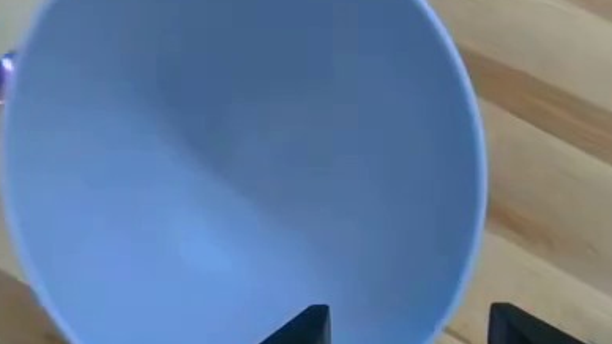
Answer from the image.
* **claw alignment to the bowl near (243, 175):** 62 millimetres left, then 5 millimetres up
* **the bowl distance along gripper axis:** 111 millimetres
